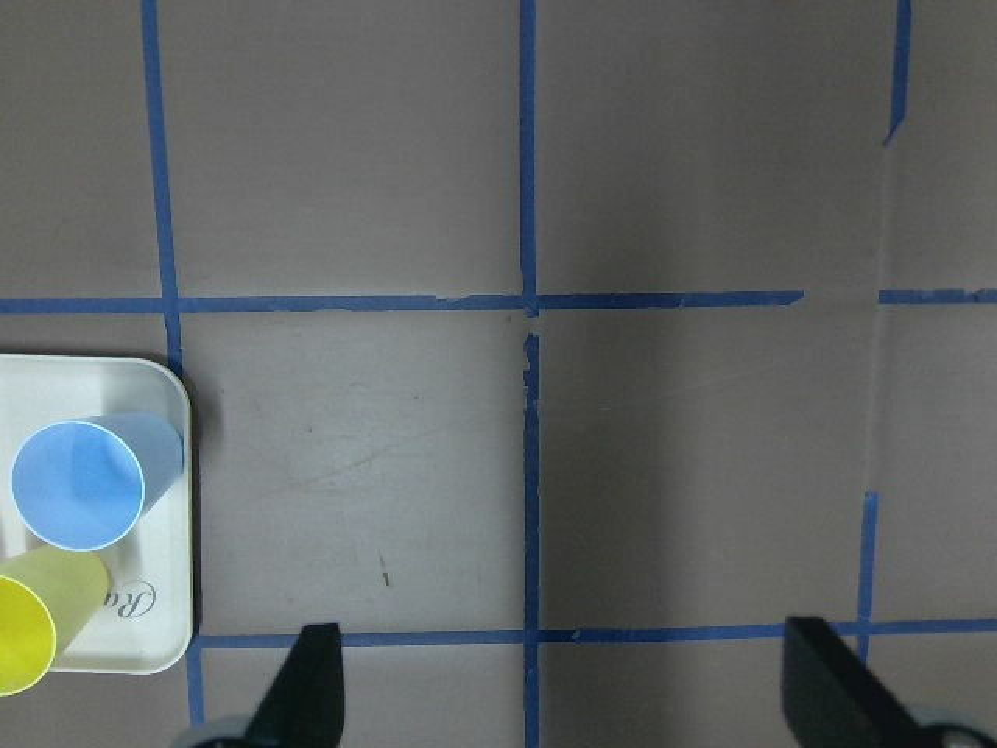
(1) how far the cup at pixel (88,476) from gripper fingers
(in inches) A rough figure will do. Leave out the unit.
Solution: 16
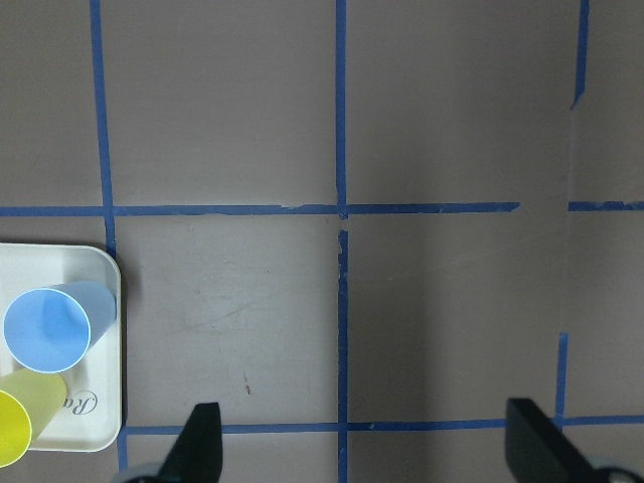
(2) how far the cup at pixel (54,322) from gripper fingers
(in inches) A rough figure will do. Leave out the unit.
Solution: 16
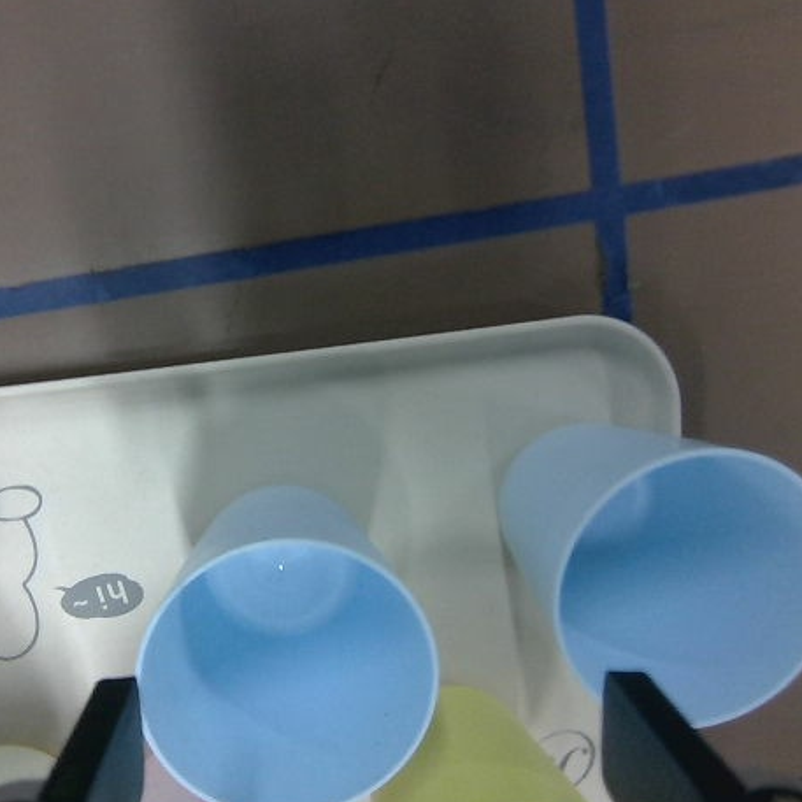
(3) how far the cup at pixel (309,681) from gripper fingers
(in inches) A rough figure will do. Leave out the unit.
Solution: 4
